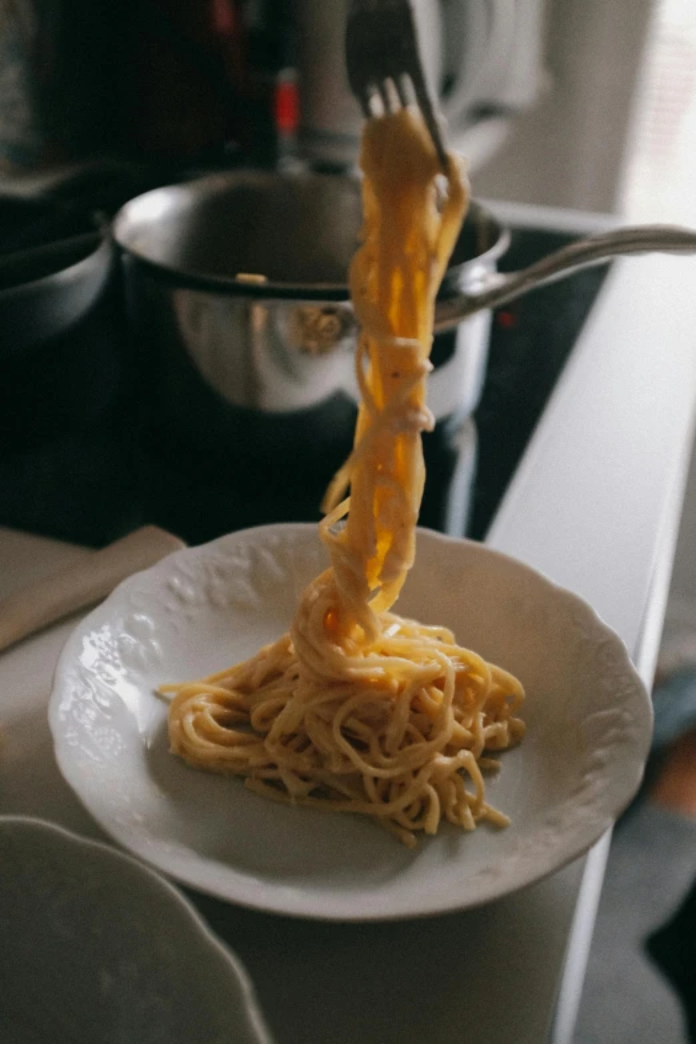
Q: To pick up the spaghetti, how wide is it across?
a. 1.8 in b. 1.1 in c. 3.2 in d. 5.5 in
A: d
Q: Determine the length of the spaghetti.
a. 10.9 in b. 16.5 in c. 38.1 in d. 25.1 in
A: a
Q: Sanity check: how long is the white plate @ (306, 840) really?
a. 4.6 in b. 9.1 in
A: b
